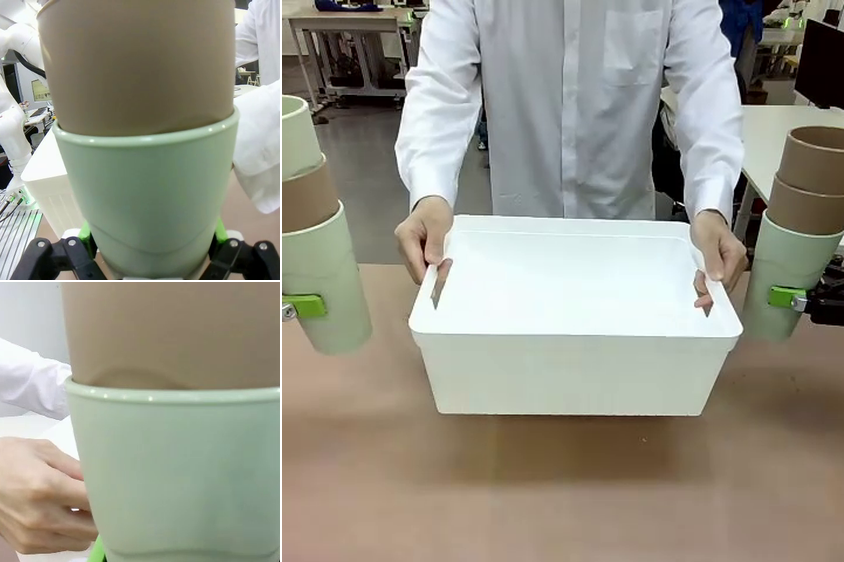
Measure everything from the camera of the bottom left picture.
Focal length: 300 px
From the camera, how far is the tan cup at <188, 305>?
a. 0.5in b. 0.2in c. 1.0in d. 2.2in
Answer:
d
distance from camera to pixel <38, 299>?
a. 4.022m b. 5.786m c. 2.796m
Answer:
c
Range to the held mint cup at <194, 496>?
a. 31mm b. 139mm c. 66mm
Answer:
c
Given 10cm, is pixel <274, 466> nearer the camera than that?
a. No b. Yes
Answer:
b
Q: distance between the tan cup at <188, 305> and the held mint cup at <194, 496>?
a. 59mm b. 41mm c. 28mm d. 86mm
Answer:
b
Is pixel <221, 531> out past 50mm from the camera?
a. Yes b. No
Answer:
a
